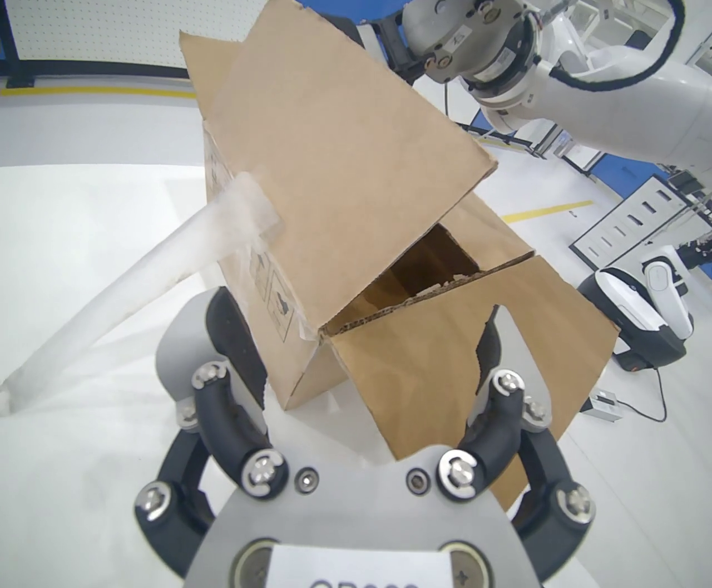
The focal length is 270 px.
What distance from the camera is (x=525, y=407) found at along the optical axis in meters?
0.082

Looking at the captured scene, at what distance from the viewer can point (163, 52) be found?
1.513 meters

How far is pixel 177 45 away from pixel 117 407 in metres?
2.294

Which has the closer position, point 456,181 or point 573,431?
point 456,181

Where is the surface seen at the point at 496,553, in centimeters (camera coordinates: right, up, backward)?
(2.5, -4.8, -4.6)

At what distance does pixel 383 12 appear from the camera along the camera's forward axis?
1876 mm

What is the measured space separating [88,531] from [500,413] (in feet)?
0.954

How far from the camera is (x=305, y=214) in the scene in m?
0.159

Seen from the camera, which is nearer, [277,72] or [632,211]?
[277,72]

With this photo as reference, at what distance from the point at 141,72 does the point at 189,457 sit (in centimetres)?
247.3

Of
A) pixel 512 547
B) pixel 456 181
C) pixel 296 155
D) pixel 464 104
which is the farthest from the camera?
pixel 464 104

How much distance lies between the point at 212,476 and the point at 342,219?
0.238m

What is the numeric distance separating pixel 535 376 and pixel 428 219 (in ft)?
0.245

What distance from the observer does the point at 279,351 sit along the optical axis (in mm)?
224

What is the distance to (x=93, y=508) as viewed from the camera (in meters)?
0.177

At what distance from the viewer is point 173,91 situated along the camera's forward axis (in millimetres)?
1722

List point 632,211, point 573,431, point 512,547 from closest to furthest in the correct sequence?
point 512,547, point 573,431, point 632,211

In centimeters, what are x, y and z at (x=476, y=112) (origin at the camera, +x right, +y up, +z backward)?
(151.2, 237.3, -336.7)

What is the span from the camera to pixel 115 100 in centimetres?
146.3

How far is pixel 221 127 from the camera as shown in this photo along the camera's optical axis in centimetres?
20.5

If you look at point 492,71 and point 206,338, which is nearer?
point 206,338

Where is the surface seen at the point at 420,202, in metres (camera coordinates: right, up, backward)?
(0.027, 0.042, -0.121)

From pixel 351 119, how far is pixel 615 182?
6.450 m
